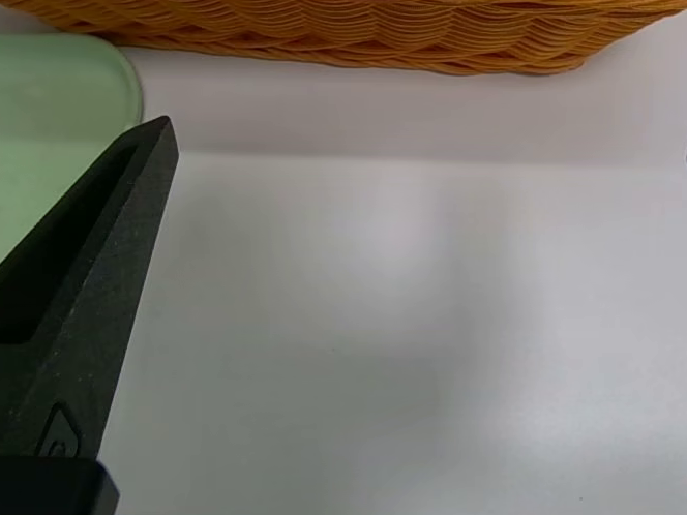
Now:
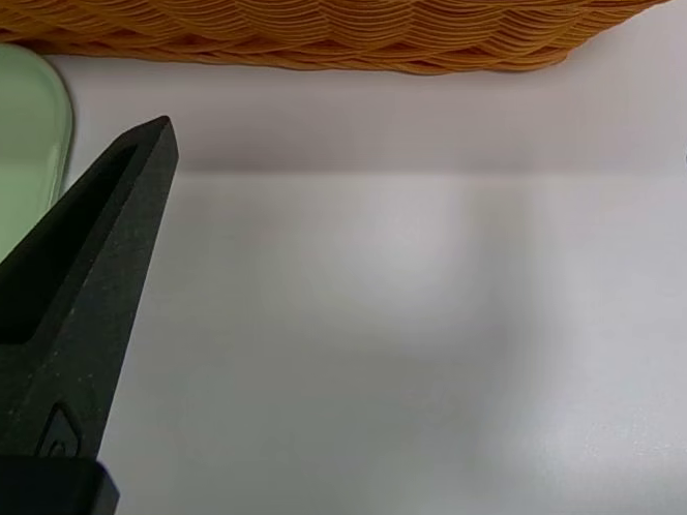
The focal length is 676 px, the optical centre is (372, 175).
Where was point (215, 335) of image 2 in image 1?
[267, 296]
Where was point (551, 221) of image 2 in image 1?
[566, 207]
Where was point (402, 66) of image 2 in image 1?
[436, 66]
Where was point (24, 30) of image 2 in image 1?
[102, 23]
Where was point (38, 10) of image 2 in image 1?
[123, 5]
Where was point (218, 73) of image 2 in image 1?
[270, 68]
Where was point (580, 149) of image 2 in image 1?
[594, 145]
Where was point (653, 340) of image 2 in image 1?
[654, 313]
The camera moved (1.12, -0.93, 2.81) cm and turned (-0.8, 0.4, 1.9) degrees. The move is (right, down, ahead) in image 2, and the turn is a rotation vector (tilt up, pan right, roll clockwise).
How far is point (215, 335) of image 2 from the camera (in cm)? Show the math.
Same point in image 1: (267, 296)
Lens distortion: small
Corrected for the turn = (267, 296) rotated by (0.8, -0.4, -1.9) degrees = (266, 290)
Shift in x = 266 - 215 = 51 px
Pixels from centre = 266 - 372 = -106 px
Depth = (focal length * move right - pixels from centre * move ahead) / shift = (676 * 1.12 - (-106) * 2.81) / 51 = (757.12 - (-297.86)) / 51 = 1054.98 / 51 = 20.7 cm
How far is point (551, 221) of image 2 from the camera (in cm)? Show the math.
Same point in image 1: (566, 207)
Lens distortion: small
Corrected for the turn = (566, 207) rotated by (0.8, -0.4, -1.9) degrees = (562, 191)
Shift in y = 191 - 221 = -30 px
Pixels from centre = 191 - 175 = 16 px
Depth = (focal length * move down - pixels from centre * move ahead) / shift = (676 * (-0.93) - 16 * 2.81) / (-30) = (-628.68 - 44.96) / (-30) = -673.64 / (-30) = 22.5 cm
